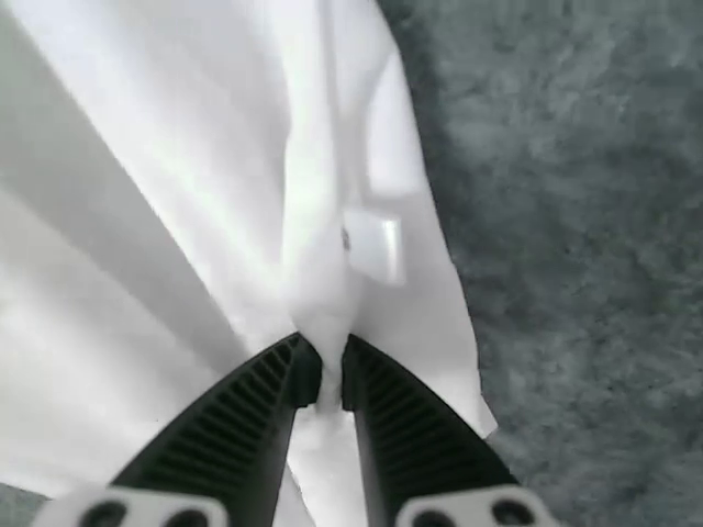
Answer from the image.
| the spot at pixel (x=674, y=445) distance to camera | 14.4 cm |
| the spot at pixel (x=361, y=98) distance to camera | 9.2 cm |
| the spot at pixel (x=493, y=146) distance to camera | 9.9 cm |
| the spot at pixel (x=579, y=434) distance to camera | 14.5 cm |
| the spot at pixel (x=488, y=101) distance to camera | 9.4 cm |
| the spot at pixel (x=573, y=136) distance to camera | 9.7 cm |
